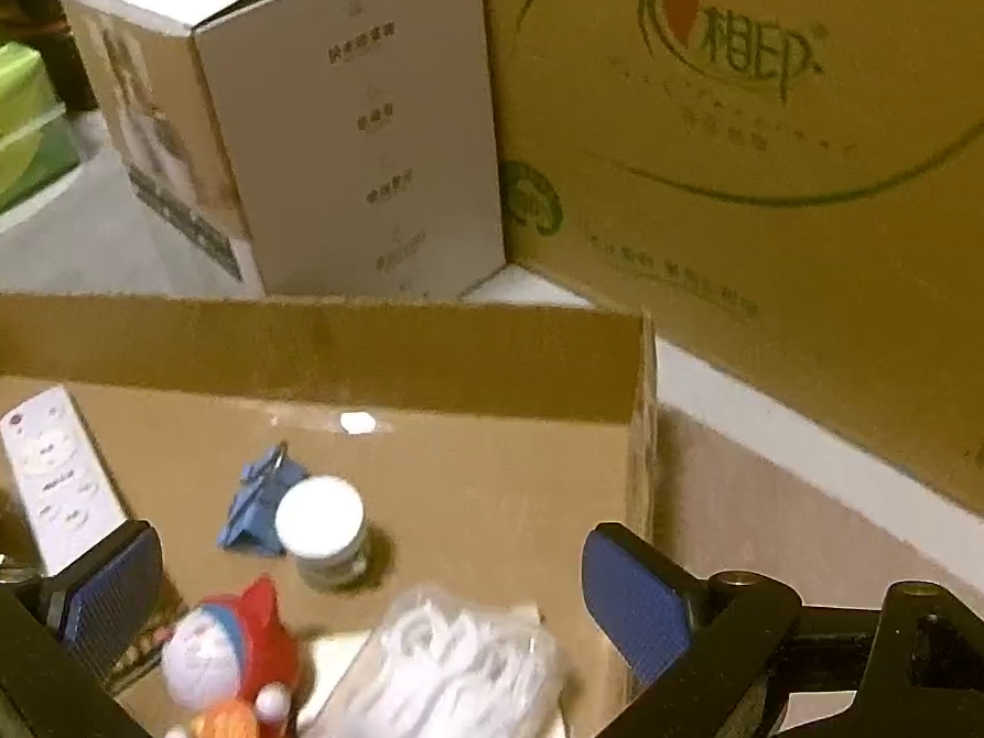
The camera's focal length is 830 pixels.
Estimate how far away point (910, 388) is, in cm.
26.5
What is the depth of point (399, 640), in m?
0.243
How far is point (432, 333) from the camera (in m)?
0.320
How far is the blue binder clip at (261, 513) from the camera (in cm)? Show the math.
True span: about 4.6 cm
Edge pixels: (249, 552), (283, 443)
Span in the image = sqrt((283 - 249)^2 + (552 - 443)^2) = 114 px
Distance from the camera = focal length * true span / span in the image = 830 * 4.6 / 114 = 33.5 cm
